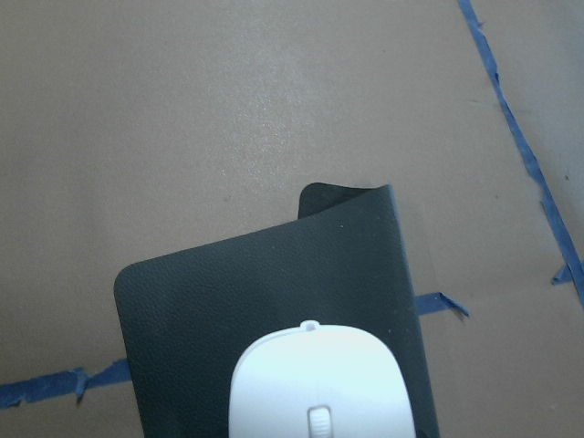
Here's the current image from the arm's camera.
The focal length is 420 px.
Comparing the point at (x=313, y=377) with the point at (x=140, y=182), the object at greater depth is the point at (x=140, y=182).
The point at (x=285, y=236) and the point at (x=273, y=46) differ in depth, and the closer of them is the point at (x=285, y=236).
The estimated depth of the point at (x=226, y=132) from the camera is 0.23 metres.
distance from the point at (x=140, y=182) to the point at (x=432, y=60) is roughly 0.20 metres
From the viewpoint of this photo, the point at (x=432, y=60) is 0.28 metres away.
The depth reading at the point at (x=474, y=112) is 0.27 metres.
